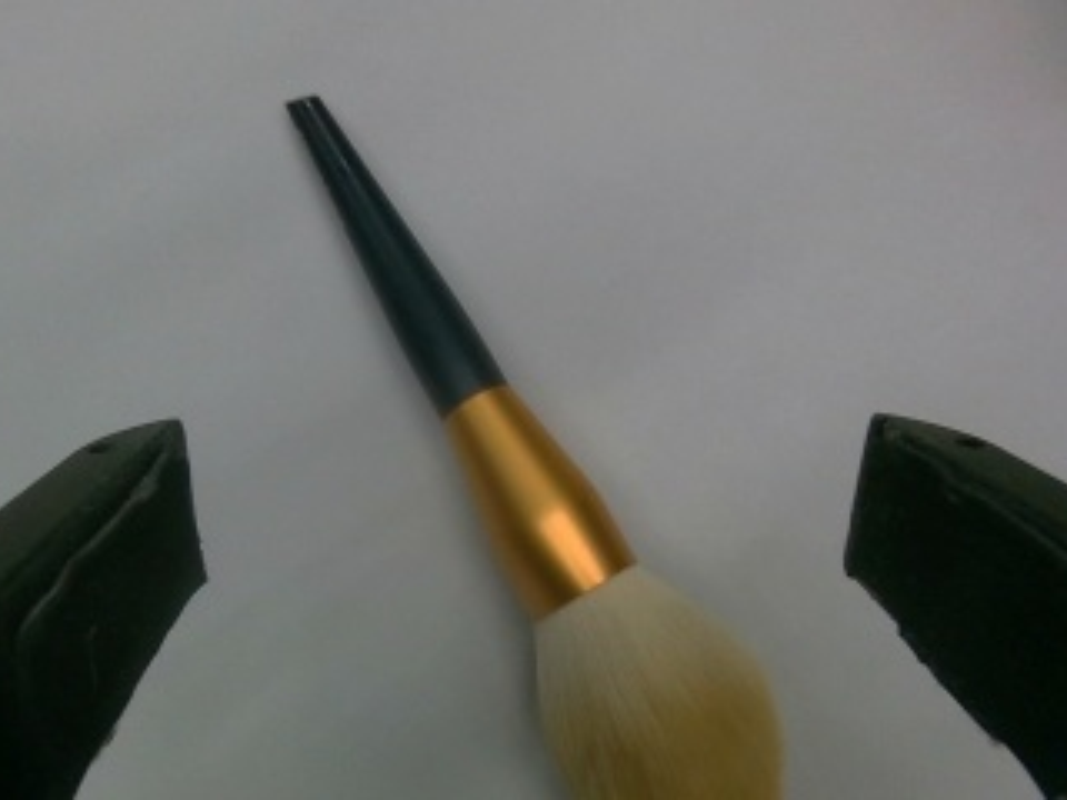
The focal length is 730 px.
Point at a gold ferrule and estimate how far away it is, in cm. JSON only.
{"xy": [555, 538], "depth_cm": 14.0}
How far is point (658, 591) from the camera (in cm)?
13.3
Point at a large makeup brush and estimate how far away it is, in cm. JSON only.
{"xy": [655, 691], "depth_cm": 12.1}
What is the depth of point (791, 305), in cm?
17.8
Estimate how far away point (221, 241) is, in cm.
18.1
